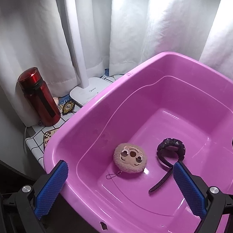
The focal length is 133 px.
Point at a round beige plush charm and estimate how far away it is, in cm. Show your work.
Position in the image: (130, 157)
Edge pixels: (113, 153), (146, 163)
Span in the image = √((146 - 113)² + (163 - 153)²) = 34 px
Physical span ≈ 7.4 cm
Distance = focal length · physical span / span in the image = 133 · 7.4 / 34 = 28.9 cm
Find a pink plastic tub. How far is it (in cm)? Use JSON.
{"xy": [203, 70], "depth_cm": 25.3}
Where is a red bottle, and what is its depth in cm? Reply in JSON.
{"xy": [39, 97], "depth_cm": 29.5}
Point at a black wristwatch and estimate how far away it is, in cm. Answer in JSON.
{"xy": [171, 148], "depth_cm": 29.1}
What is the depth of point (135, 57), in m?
0.45
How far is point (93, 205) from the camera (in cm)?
10.4
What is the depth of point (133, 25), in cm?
34.5
